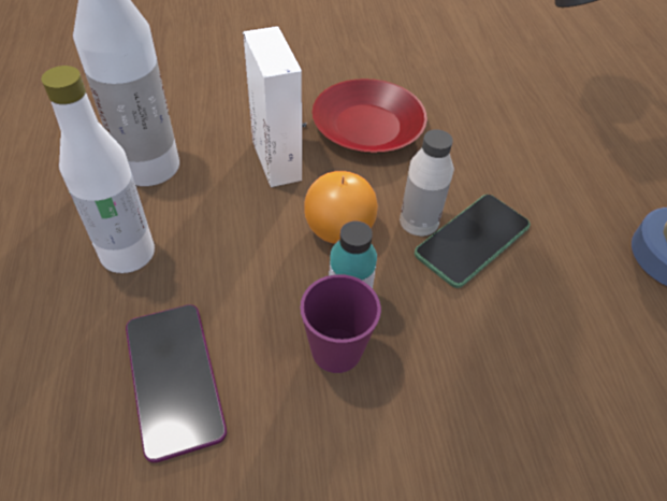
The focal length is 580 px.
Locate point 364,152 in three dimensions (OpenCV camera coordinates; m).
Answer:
(0.042, -0.131, 0.778)

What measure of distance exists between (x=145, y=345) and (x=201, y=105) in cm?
38.8

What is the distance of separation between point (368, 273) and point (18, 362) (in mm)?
352

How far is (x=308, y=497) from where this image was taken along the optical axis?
1.646 ft

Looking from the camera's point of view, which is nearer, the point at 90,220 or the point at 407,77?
the point at 90,220

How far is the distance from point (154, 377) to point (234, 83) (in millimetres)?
478

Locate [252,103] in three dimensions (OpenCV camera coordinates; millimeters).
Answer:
(-98, -178, 708)

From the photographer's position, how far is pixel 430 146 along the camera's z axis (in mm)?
598

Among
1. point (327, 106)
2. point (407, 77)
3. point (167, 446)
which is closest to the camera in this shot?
point (167, 446)

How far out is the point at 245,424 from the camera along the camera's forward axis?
54.0cm

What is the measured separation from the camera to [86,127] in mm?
506

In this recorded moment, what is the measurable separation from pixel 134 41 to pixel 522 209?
48.3cm

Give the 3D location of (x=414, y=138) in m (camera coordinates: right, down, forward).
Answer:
(0.106, -0.147, 0.764)

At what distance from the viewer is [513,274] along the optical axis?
0.660 meters

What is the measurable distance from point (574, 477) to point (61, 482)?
449 millimetres

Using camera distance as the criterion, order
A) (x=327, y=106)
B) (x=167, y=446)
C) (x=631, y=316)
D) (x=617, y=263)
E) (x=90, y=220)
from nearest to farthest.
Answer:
(x=167, y=446) < (x=90, y=220) < (x=631, y=316) < (x=617, y=263) < (x=327, y=106)

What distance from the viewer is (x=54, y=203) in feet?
2.292

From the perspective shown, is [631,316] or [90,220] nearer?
[90,220]

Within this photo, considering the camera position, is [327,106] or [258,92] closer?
[258,92]

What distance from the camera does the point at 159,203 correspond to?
0.705 m

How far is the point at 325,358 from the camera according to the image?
0.547 m

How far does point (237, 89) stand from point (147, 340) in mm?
424

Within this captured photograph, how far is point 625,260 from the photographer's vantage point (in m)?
0.680
